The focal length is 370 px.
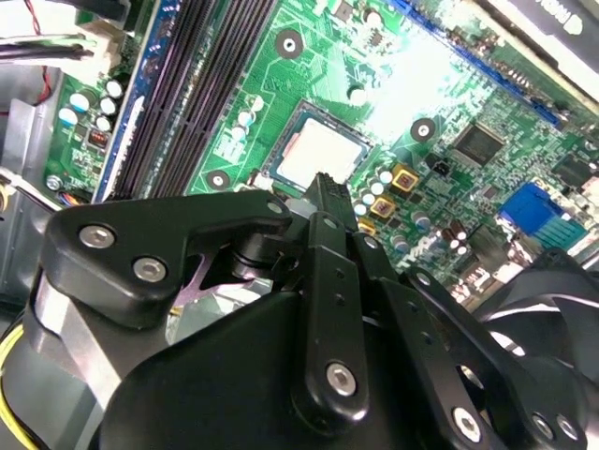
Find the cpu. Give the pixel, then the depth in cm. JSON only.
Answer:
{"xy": [323, 151], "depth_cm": 18.1}

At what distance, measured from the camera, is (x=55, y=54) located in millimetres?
128

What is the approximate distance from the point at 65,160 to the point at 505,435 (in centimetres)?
21.1

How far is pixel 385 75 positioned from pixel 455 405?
0.140 meters

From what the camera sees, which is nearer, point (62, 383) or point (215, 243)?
point (215, 243)

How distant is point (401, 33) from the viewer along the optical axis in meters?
0.156

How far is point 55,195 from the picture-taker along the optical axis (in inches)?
7.55

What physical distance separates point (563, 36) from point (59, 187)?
21.9cm

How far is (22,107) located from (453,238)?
230mm

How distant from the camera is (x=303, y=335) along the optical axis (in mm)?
72

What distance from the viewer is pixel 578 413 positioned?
12.5 centimetres

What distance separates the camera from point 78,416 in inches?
13.38

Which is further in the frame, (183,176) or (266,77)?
(183,176)

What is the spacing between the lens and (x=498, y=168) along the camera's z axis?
7.56 inches

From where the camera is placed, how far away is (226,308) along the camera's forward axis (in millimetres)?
206

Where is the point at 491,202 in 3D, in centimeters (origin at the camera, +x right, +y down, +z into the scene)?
(10.7, -1.2, 20.3)

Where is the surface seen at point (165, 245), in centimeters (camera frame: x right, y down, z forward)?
(-2.8, 0.5, 7.8)

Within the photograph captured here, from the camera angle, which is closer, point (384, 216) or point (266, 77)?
point (266, 77)
